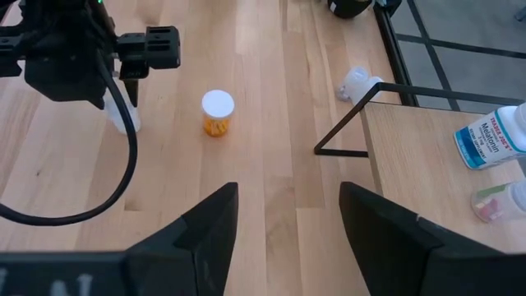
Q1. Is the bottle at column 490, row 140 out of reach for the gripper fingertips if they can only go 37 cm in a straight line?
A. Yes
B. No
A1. B. No

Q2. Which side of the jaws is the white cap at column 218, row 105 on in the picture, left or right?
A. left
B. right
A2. A. left

